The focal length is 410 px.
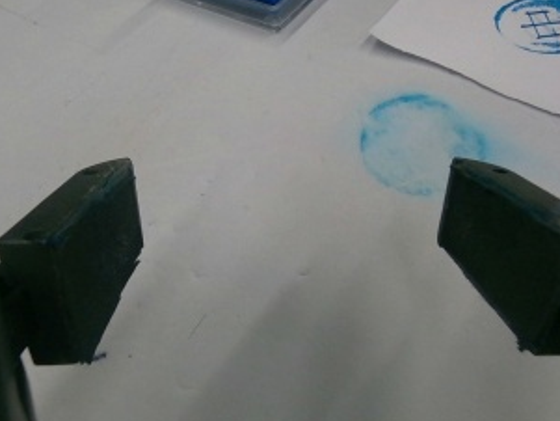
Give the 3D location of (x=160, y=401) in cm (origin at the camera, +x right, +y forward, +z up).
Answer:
(-3.6, 12.1, -5.8)

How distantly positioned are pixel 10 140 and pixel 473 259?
0.675ft

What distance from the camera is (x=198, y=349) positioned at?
12.7 cm

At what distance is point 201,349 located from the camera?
12.7 cm

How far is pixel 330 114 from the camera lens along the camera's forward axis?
0.170 meters

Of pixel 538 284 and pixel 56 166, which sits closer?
pixel 538 284

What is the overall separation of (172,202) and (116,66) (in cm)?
9.9

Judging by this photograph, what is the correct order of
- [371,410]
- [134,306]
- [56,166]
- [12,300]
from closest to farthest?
[12,300]
[371,410]
[134,306]
[56,166]

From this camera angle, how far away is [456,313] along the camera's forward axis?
0.400ft

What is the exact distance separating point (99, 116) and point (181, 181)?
63 millimetres

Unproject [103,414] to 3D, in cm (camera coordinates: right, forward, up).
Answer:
(-5.4, 12.1, -6.2)

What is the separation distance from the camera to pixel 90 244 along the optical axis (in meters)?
0.077

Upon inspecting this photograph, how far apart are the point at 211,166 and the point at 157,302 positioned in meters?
0.058

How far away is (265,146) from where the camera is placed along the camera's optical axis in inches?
6.54

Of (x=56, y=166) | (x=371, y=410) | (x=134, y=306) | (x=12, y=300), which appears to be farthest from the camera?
(x=56, y=166)

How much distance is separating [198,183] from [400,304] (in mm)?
88

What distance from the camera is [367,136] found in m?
0.161

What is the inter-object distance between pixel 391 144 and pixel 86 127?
139 millimetres

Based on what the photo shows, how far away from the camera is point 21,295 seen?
6.8 cm

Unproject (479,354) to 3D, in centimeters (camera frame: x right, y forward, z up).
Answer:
(5.6, 11.6, -4.1)

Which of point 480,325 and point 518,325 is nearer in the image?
point 518,325

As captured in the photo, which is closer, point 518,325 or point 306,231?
point 518,325

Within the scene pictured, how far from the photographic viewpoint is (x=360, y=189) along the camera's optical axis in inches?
5.87
